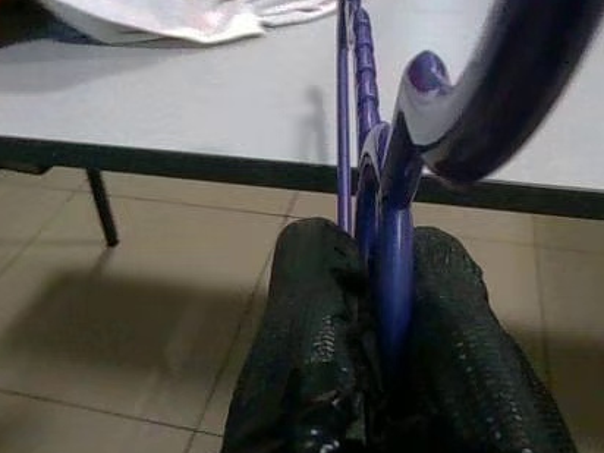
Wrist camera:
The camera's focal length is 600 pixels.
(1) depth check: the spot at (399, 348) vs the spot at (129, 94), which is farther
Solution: The spot at (129, 94)
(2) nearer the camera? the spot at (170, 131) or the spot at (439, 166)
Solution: The spot at (439, 166)
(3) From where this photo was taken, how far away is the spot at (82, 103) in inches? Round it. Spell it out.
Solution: Thirteen inches
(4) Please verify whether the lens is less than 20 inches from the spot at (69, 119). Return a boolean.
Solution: True
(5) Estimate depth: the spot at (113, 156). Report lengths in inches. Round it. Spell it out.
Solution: Eleven inches
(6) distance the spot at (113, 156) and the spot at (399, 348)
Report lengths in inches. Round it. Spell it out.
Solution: Ten inches
